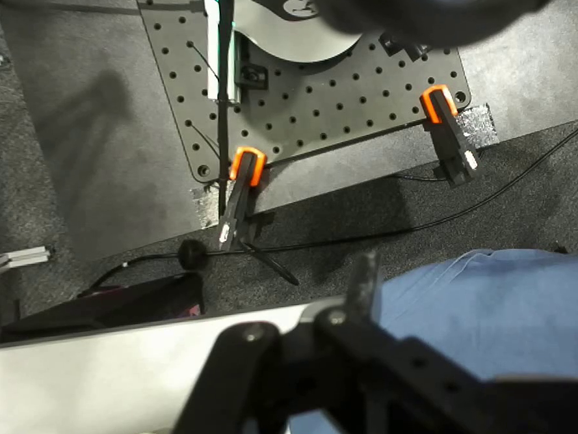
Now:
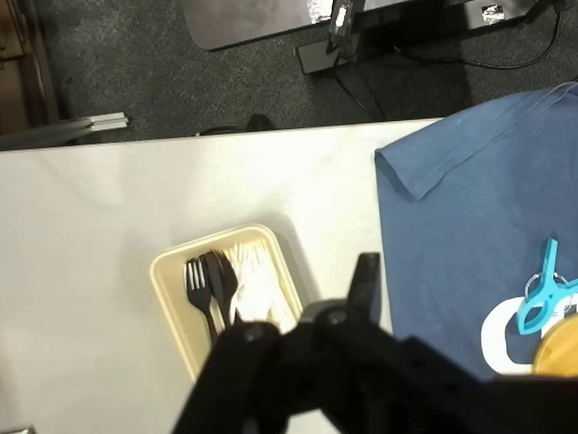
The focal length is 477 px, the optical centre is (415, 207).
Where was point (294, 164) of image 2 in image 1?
[193, 356]
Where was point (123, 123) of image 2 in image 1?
[44, 257]
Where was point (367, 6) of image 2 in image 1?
[257, 208]
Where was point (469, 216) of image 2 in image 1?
hidden
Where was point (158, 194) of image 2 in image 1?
[43, 400]
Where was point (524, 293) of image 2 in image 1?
out of view
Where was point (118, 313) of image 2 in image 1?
out of view
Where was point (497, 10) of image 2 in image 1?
hidden
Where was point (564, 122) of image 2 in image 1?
[466, 295]
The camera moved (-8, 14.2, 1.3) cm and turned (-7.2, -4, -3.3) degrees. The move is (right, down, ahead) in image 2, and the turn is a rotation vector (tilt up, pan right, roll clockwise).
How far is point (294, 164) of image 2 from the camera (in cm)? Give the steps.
Same point in image 1: (193, 356)
Lens distortion: small
With the camera's turn undone = (193, 356) rotated by (7.2, 4, 3.3) degrees = (232, 278)
Shift in y = 278 − 164 = 114 px
Pixels from centre = 278 − 207 = 71 px
Depth = (focal length × move down − pixels from centre × move ahead) / shift = (477 × 14.2 − 71 × 1.3) / 114 = (6773.4 − 92.3) / 114 = 6681.1 / 114 = 58.6 cm
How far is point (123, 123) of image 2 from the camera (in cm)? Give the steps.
Same point in image 1: (44, 257)
Lens distortion: small
With the camera's turn undone = (44, 257) rotated by (7.2, 4, 3.3) degrees = (95, 177)
Shift in y = 177 − 123 = 54 px
Pixels from centre = 177 − 207 = -30 px
Depth = (focal length × move down − pixels from centre × move ahead) / shift = (477 × 14.2 − (-30) × 1.3) / 54 = (6773.4 − (-39)) / 54 = 6812.4 / 54 = 126.2 cm
